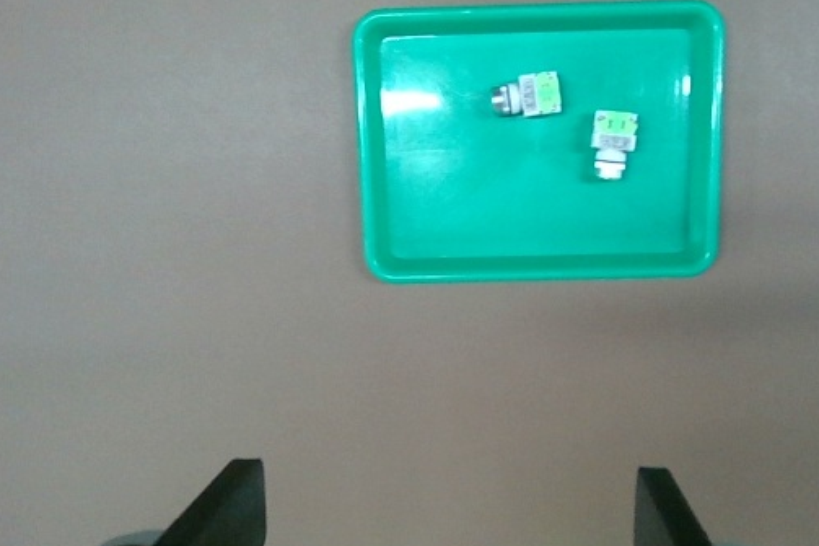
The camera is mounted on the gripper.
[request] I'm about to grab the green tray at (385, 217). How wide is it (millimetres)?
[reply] 338 millimetres.
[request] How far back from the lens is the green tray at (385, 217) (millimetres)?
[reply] 619 millimetres.
